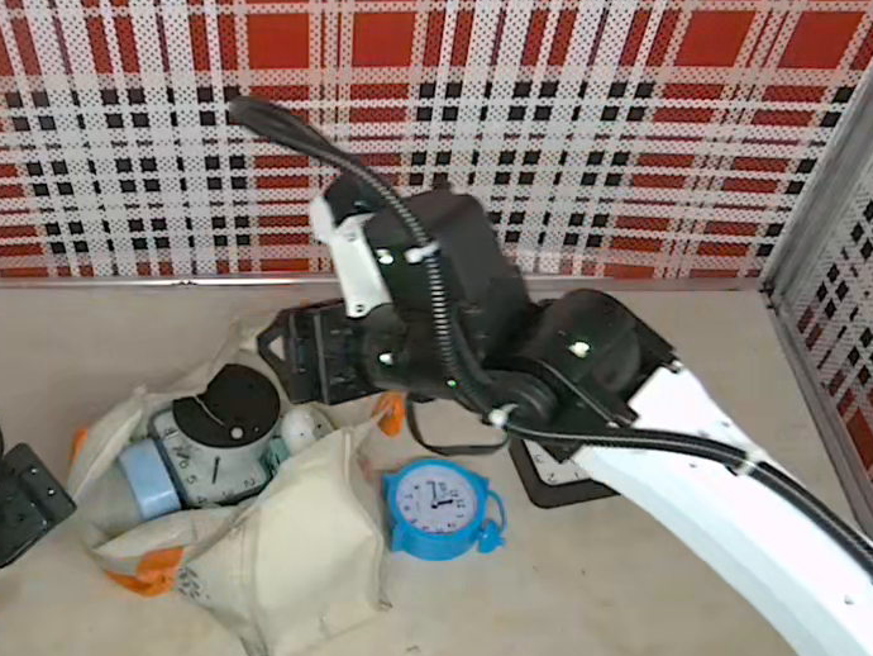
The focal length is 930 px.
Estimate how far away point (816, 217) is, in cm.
114.7
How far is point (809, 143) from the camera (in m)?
1.109
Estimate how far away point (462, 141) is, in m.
1.122
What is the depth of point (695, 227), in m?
1.211
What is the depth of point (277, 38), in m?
1.006
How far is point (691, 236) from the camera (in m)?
1.224
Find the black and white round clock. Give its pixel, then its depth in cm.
(230, 414), 92.3 cm
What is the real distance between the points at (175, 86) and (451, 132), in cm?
33.0
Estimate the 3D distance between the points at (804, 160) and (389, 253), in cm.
86.5
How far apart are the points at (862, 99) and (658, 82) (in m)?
0.225
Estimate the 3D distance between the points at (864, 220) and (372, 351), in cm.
81.8
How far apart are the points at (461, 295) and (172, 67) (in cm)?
65.2
